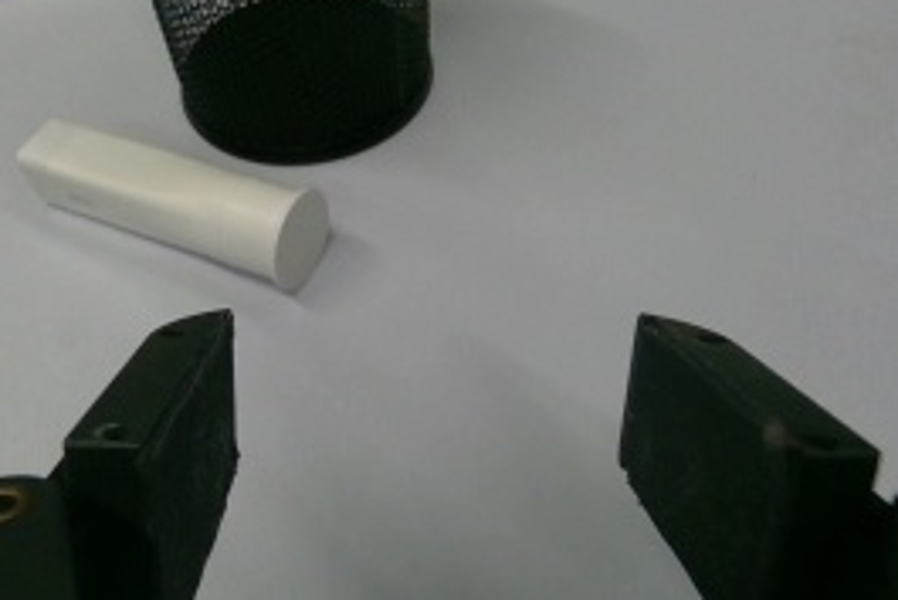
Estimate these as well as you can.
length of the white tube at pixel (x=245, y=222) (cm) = 9.1
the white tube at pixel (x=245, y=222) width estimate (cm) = 2.3
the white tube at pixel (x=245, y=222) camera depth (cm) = 18.2
